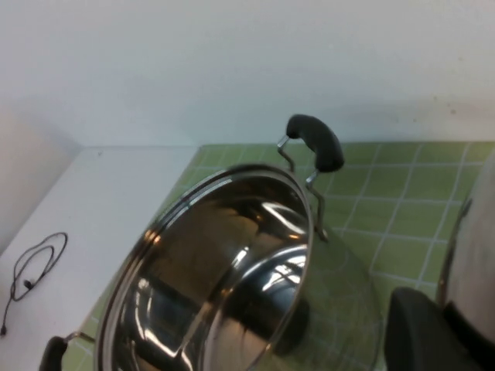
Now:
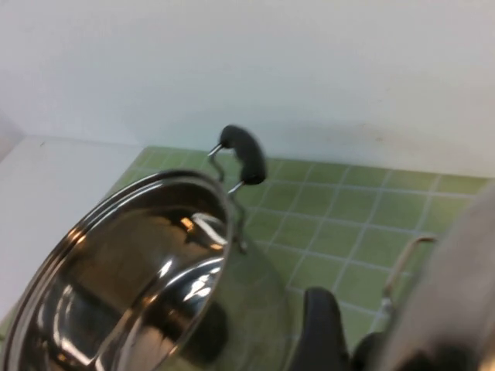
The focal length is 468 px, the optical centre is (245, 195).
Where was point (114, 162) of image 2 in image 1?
[172, 162]
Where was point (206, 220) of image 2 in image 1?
[277, 210]
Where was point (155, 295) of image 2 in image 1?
[232, 287]
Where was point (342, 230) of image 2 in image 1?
[421, 210]
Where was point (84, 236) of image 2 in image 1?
[160, 236]
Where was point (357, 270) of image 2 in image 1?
[444, 250]
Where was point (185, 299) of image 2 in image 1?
[263, 290]
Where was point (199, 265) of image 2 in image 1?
[275, 255]
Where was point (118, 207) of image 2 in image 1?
[190, 205]
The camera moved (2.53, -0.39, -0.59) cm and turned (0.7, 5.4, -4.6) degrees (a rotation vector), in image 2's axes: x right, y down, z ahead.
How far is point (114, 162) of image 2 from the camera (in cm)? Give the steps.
Same point in image 1: (172, 162)
Lens distortion: small
Without the rotation = (172, 162) rotated by (-0.7, -5.4, 4.6) degrees = (129, 160)
Disparity in x = 129 - 114 = 15 px
Pixels from centre = 129 - 245 = -116 px
Depth = (focal length × move right - pixels from centre × move ahead) / disparity = (468 × 2.53 - (-116) × (-0.59)) / 15 = (1184.04 - 68.44) / 15 = 1115.6 / 15 = 74.4 cm
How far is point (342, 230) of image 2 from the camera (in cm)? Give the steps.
Same point in image 1: (421, 210)
Lens distortion: small
Without the rotation = (421, 210) rotated by (-0.7, -5.4, 4.6) degrees = (370, 227)
Disparity in x = 370 - 342 = 28 px
Pixels from centre = 370 - 245 = 125 px
Depth = (focal length × move right - pixels from centre × move ahead) / disparity = (468 × 2.53 - 125 × (-0.59)) / 28 = (1184.04 - (-73.75)) / 28 = 1257.79 / 28 = 44.9 cm
